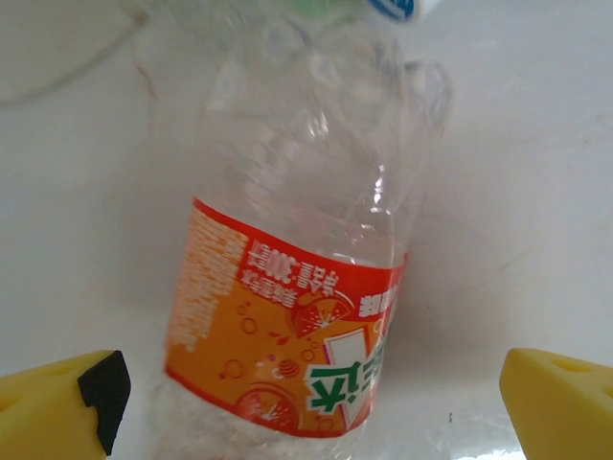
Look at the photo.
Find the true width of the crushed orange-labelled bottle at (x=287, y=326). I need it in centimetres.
Approximately 5.0cm
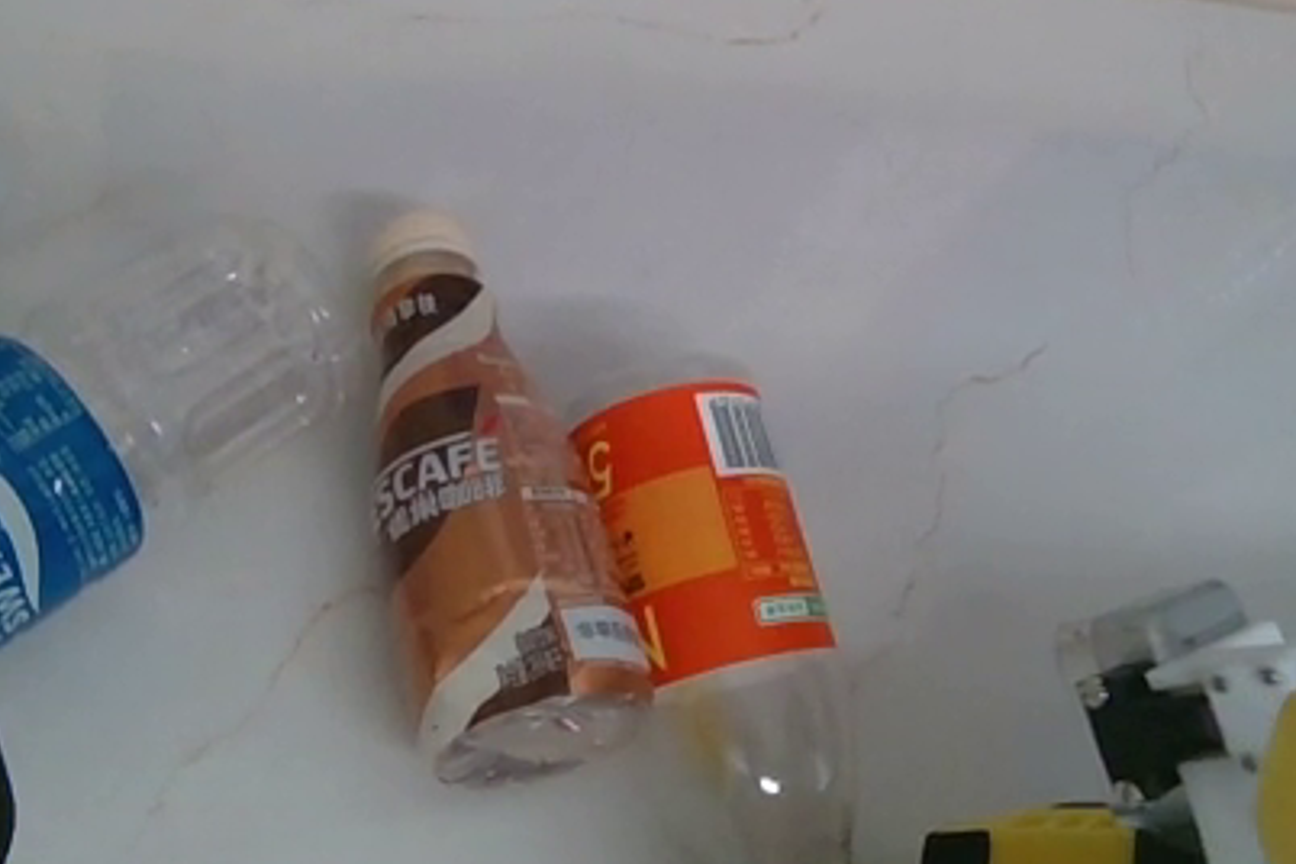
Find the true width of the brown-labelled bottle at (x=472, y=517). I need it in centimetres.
Approximately 5.3cm
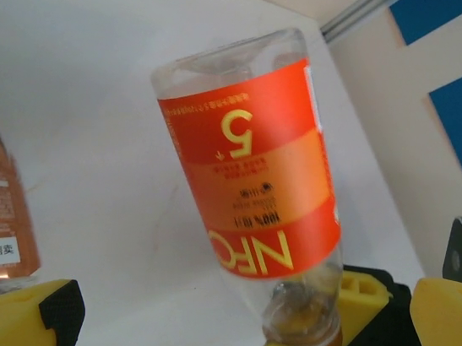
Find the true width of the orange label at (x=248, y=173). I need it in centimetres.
Approximately 5.3cm
